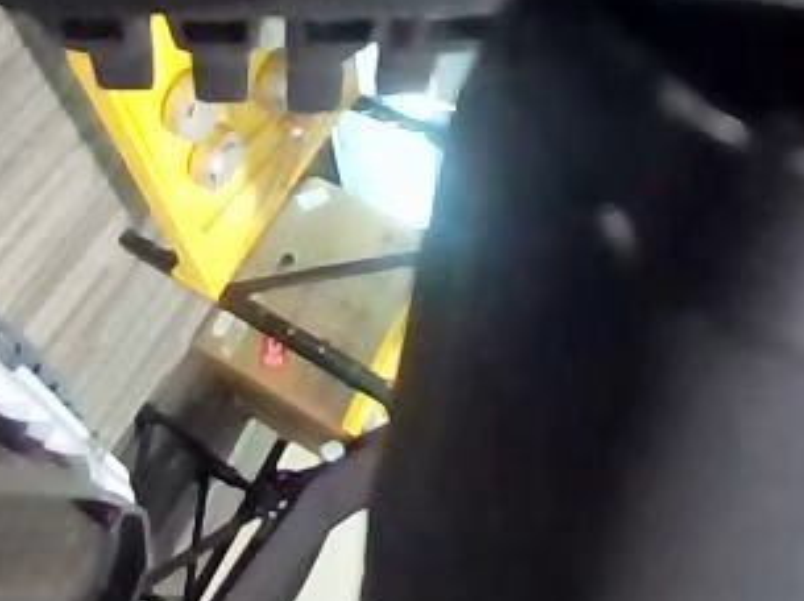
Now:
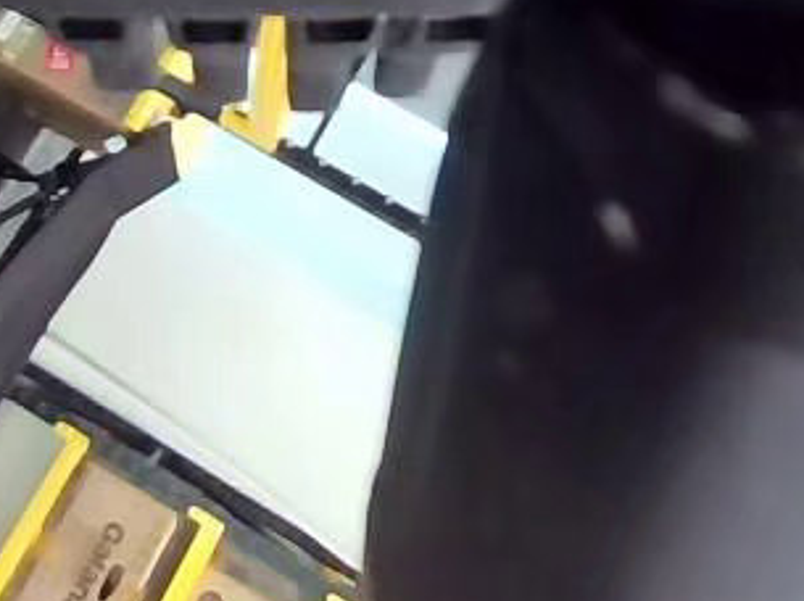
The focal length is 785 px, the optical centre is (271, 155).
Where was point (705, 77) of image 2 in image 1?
on the gripper
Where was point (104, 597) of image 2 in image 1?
out of view
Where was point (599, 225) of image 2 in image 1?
on the gripper
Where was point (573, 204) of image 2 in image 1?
on the gripper
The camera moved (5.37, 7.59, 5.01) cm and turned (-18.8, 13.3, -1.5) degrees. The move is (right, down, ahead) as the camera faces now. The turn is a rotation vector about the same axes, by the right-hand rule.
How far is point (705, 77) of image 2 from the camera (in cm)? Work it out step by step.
In image 1: it moves with the camera, so can't triangulate
Depth by eye ≈ 4.7 cm
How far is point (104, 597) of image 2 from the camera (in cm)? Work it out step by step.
In image 1: out of view, so can't triangulate
Depth by eye ≈ 168.1 cm
